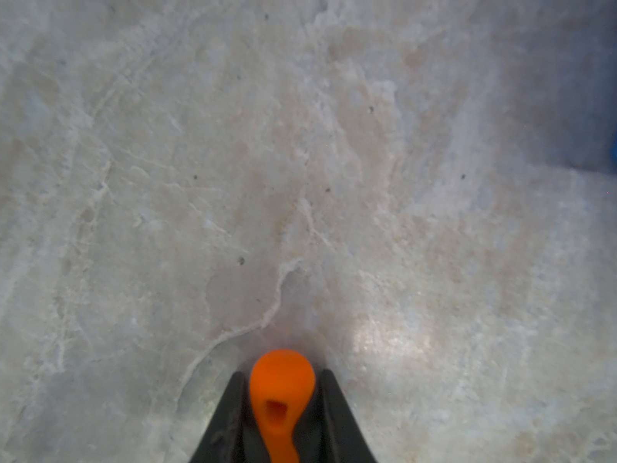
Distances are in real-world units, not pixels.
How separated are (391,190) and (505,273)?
0.160ft

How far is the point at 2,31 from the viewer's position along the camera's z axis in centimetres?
6.9

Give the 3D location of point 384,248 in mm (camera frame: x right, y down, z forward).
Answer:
(25, 6, 91)

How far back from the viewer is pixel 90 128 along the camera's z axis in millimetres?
75

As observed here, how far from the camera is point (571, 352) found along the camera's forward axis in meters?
0.10

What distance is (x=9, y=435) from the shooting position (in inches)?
3.49

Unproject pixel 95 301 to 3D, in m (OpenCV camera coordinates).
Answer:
(-0.076, 0.024, 0.084)

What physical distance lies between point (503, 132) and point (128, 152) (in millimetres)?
118

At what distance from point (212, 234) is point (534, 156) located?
0.347ft

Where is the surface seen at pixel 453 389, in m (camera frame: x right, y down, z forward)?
(0.053, 0.055, 0.103)

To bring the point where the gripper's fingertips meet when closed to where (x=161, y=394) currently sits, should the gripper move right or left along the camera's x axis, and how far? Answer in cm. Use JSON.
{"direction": "left", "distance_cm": 4.5}

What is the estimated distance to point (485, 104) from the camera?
3.41 inches

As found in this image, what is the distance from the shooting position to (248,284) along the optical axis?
8.9 centimetres

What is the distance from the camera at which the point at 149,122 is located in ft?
0.25

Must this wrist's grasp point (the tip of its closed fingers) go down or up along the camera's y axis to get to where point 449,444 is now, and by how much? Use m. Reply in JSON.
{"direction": "down", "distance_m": 0.025}

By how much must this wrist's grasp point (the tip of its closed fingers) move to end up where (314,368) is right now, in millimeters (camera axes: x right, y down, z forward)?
(13, -5, 4)

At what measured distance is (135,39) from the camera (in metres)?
0.07

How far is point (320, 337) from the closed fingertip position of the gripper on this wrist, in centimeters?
2.3

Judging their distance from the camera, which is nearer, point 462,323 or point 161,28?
point 161,28

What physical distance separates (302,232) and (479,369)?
0.08 m

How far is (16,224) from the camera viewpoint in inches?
3.04

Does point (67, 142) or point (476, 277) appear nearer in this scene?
point (67, 142)

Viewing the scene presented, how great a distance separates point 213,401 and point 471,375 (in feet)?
0.32

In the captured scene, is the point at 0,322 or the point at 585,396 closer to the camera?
the point at 0,322

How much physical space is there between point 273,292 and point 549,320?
98 mm
